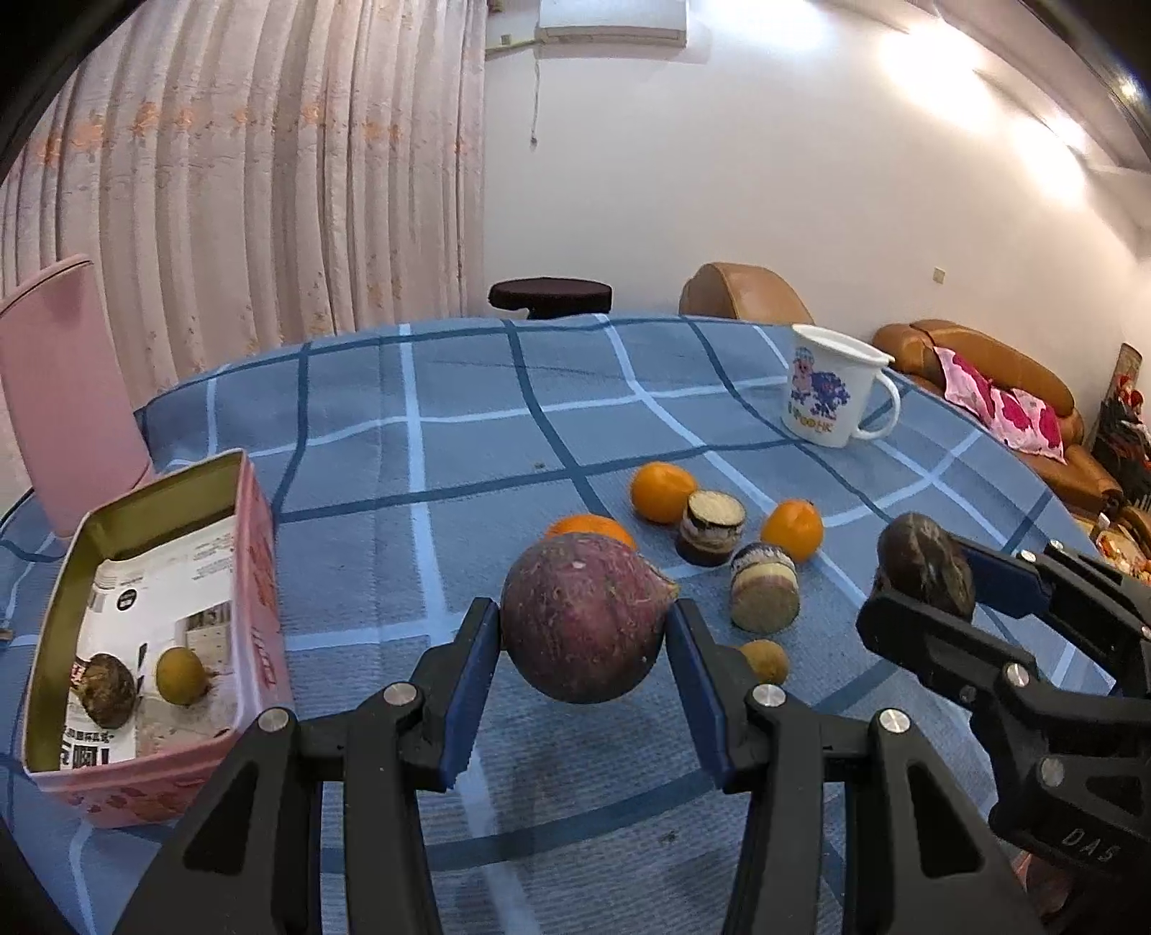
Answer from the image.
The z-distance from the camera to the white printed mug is 32.3 centimeters.
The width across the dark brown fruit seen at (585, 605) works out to 4.4 centimeters.
